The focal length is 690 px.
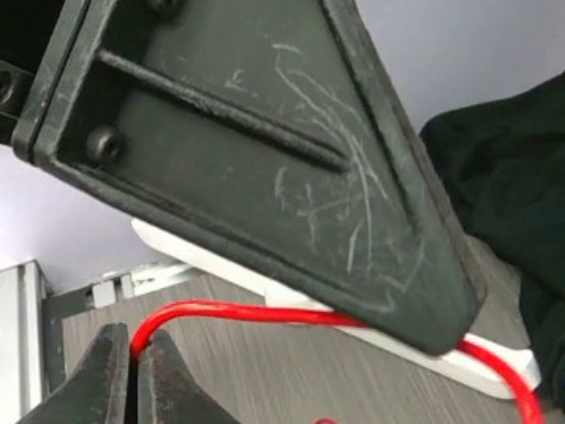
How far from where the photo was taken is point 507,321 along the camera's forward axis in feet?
1.750

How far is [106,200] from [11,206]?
54.6cm

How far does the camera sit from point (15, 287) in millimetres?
644

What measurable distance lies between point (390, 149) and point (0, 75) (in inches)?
2.74

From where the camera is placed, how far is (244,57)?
129 mm

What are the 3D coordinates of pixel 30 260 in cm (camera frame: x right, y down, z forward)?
(-25.7, 4.9, 66.6)

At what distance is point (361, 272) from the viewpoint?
0.124 meters

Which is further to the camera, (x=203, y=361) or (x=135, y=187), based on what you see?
(x=203, y=361)

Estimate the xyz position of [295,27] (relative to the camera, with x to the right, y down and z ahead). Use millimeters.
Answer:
(1, -33, 127)

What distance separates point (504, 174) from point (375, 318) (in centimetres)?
53.5

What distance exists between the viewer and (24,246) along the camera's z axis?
65.2 centimetres

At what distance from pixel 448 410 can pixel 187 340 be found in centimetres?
20.7

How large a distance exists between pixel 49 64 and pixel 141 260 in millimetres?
571

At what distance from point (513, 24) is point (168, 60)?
59.7 centimetres

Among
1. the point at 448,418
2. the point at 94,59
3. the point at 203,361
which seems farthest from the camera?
the point at 203,361

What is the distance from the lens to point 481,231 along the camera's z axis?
0.575 metres

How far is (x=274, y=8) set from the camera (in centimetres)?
12.8

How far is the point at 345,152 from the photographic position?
125 millimetres

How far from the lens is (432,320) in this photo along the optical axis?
121 millimetres

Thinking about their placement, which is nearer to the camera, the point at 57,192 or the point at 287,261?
the point at 287,261

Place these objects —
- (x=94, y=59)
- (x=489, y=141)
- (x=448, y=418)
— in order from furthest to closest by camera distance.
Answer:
(x=489, y=141) → (x=448, y=418) → (x=94, y=59)

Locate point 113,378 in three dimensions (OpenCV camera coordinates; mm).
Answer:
(-26, 26, 103)
